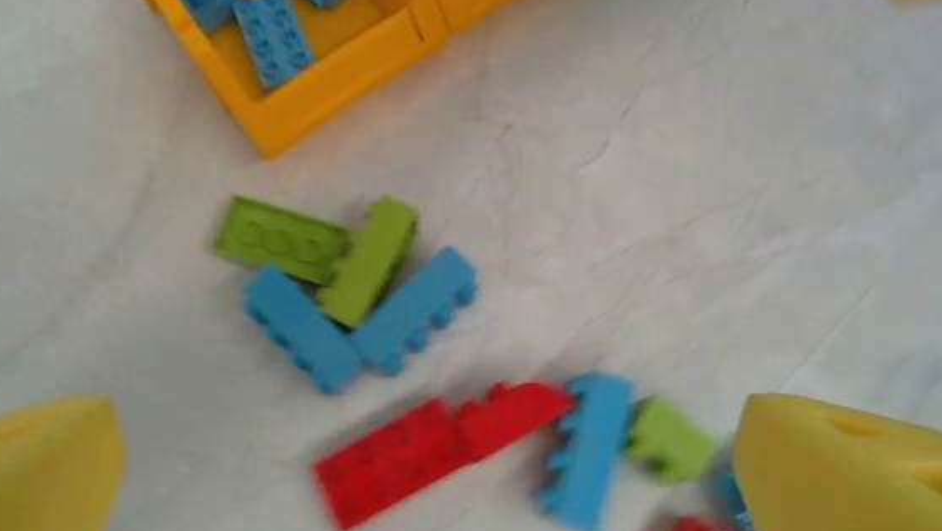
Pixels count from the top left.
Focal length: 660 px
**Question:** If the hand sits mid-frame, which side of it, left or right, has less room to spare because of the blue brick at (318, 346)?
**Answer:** Left

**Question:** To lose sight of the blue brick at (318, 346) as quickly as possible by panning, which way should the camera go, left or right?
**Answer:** Right

